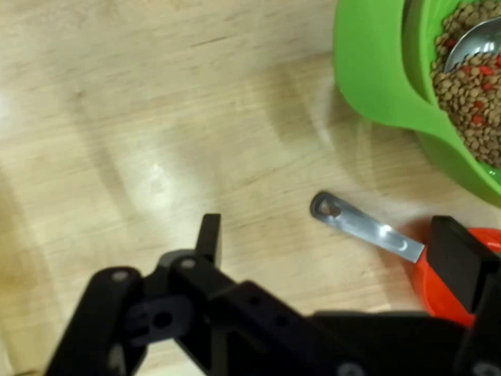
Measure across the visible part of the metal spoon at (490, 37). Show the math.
Physical span ≈ 2.3 cm
Opposite edges: (482, 22), (499, 52)
Span in the image = √((499 - 482)² + (52 - 22)²) = 34 px
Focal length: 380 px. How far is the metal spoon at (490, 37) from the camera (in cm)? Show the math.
Depth = focal length · physical span / span in the image = 380 · 2.3 / 34 = 25.7 cm
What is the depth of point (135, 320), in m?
0.10
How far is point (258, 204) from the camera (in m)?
0.27
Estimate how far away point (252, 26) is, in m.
0.26
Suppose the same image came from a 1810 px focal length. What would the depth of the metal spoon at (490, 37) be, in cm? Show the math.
Depth = focal length · physical span / span in the image = 1810 · 2.3 / 34 = 122.4 cm
